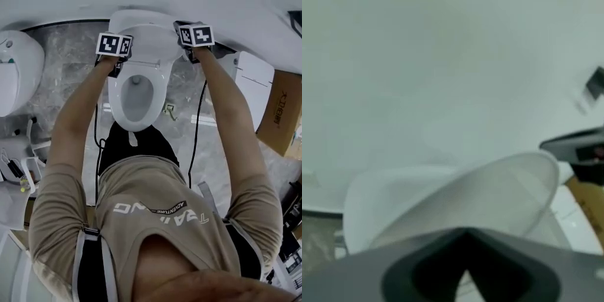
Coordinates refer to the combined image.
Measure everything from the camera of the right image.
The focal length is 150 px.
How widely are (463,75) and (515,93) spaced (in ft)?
0.568

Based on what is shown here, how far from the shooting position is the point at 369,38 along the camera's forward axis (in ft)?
0.769

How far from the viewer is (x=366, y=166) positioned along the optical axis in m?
0.464

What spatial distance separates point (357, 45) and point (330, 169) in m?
0.408

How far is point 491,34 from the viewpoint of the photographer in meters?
0.279

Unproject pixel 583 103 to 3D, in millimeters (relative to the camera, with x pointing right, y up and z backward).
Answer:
(553, 211, -487)

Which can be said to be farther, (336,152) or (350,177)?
(350,177)

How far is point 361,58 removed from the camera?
25.7 centimetres

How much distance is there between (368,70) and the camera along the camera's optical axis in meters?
0.278

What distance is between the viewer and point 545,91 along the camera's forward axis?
417 mm

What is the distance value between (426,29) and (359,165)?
437mm

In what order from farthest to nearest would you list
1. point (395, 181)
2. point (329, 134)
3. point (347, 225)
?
point (329, 134) → point (395, 181) → point (347, 225)

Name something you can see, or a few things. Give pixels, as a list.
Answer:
- lid [488,194]

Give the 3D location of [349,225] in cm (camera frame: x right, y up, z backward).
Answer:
(-16.5, -11.5, -19.4)

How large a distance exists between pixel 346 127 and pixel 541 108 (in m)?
0.616

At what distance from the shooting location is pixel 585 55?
1.095ft

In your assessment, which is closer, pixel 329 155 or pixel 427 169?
pixel 427 169

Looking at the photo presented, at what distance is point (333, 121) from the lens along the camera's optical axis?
1.086ft
